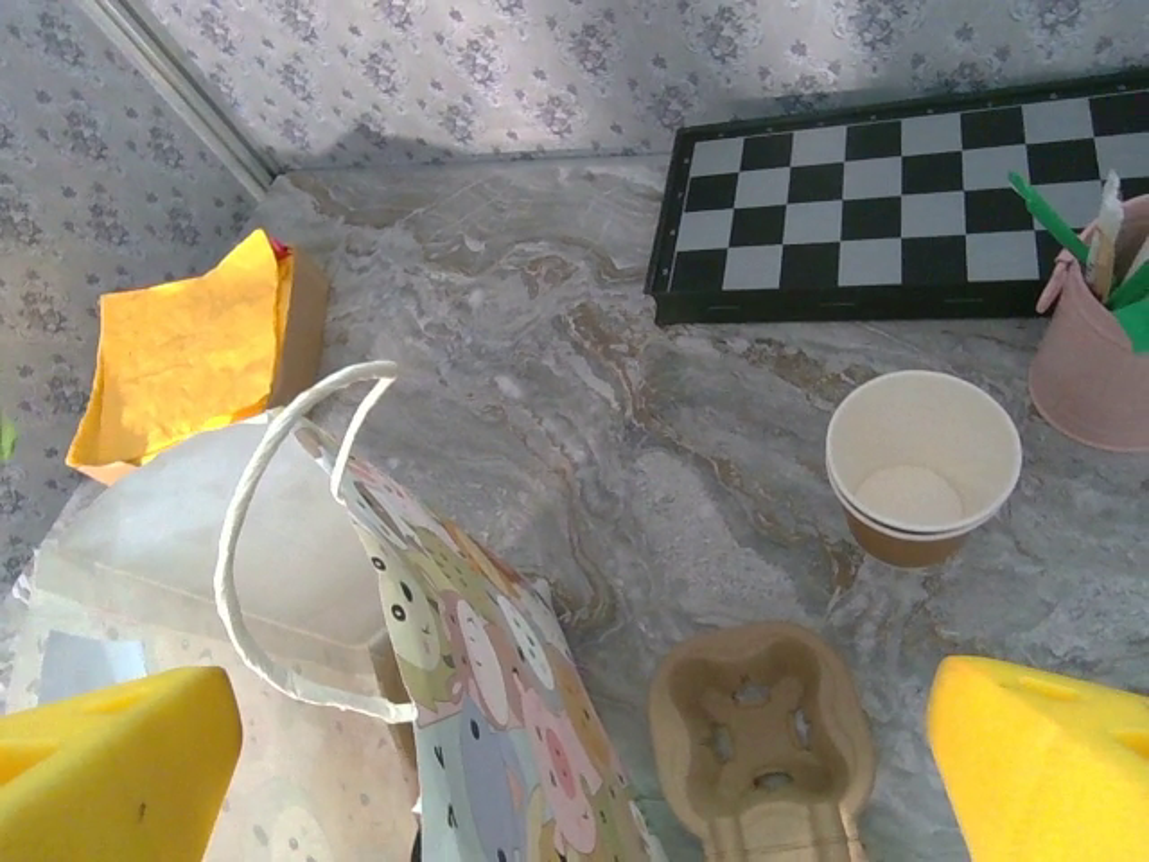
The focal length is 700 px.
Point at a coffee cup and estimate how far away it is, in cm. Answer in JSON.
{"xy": [921, 464], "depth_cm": 42.0}
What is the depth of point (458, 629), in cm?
24.4
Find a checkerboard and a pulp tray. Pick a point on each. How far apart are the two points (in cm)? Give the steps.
Checkerboard: at (900, 189), depth: about 50.2 cm
Pulp tray: at (763, 728), depth: about 39.6 cm
Gap in the image plane: about 36.6 cm
Depth gap = 50.2 - 39.6 = 10.6 cm
Total distance = sqrt(gap in the image plane^2 + depth gap^2) = sqrt(36.6^2 + 10.6^2) = 38.1 cm
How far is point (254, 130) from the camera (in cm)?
84.0
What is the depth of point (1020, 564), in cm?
39.9
